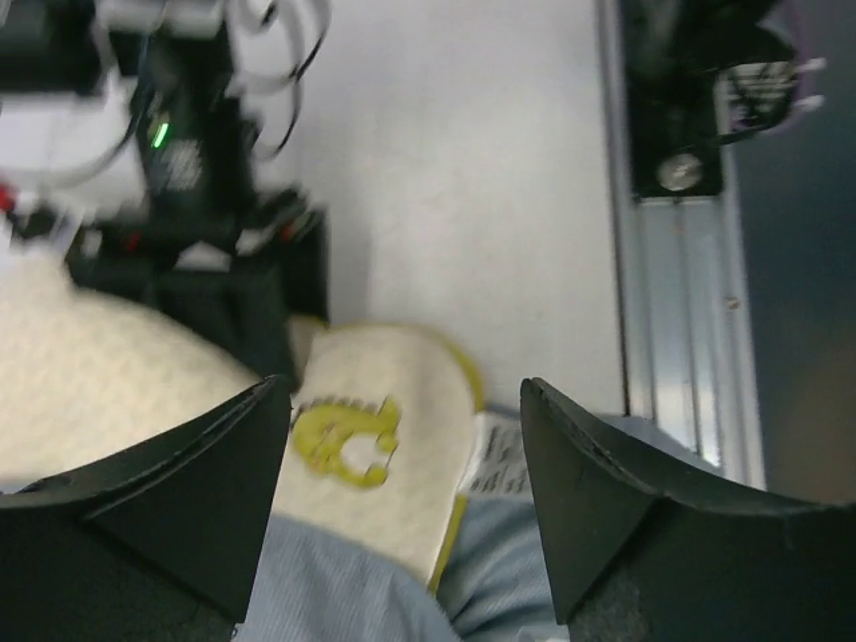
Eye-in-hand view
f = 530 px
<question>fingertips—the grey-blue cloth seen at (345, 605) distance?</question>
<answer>About 22.8 cm.</answer>
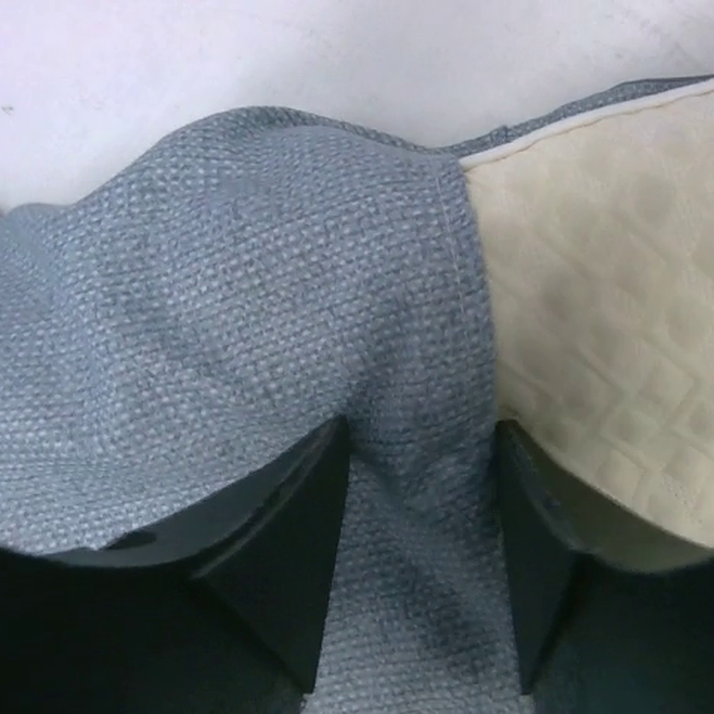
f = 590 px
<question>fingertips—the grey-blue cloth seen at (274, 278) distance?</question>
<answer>About 5.2 cm.</answer>
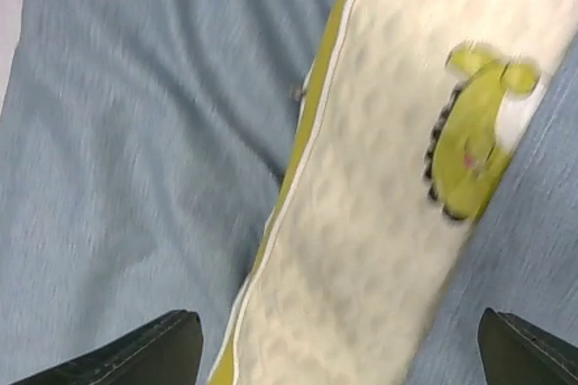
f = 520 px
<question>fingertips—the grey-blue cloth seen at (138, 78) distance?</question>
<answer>About 19.3 cm.</answer>
